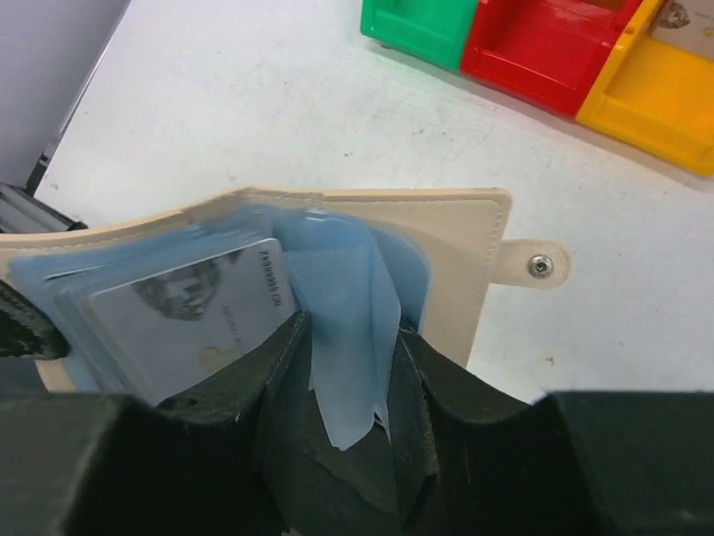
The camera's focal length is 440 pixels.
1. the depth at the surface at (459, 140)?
45.4 cm
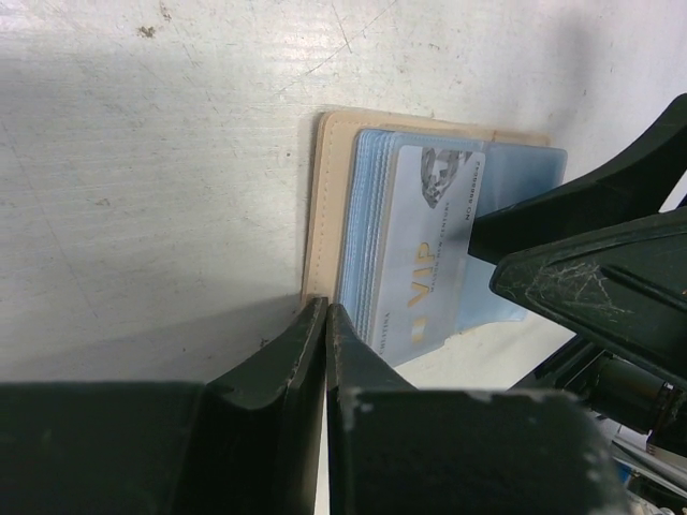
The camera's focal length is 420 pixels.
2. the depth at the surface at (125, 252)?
10.6 cm
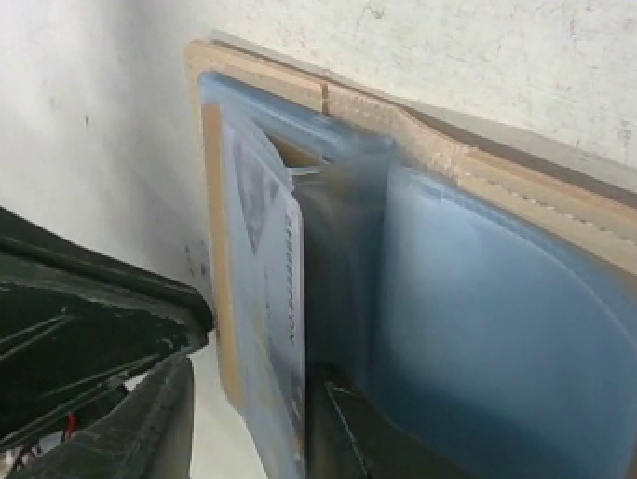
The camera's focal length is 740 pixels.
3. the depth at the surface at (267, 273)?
14.8 cm
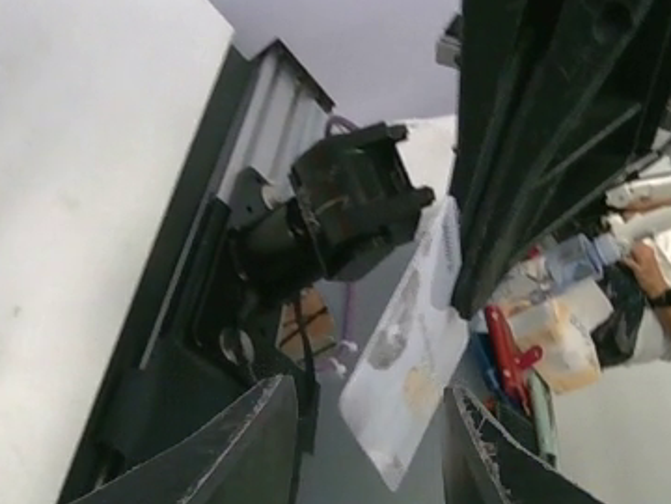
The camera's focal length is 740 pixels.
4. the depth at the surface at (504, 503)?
8.3 cm
